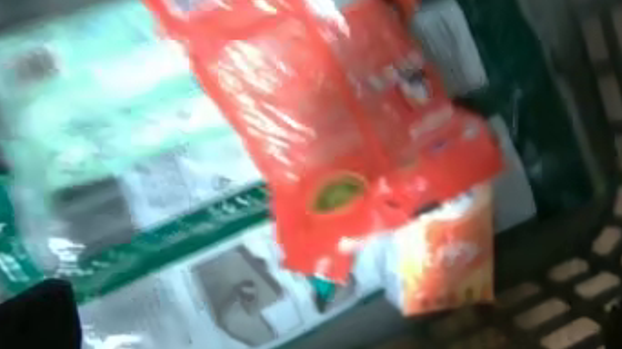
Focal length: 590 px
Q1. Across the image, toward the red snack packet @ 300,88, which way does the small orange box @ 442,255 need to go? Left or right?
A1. Left

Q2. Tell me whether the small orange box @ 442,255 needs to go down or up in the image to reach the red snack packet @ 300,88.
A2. Up

